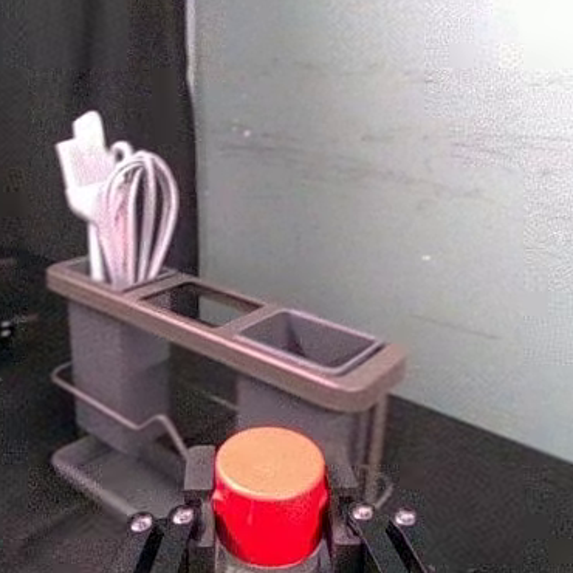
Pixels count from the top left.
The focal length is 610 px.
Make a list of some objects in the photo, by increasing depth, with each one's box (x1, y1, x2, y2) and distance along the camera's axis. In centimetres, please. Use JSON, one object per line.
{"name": "orange object", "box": [212, 427, 328, 567], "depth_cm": 11.3}
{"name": "gray utensil holder", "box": [237, 310, 381, 465], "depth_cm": 33.8}
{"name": "white spatula", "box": [56, 138, 115, 282], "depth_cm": 38.3}
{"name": "gray utensil holder", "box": [68, 300, 170, 455], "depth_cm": 39.0}

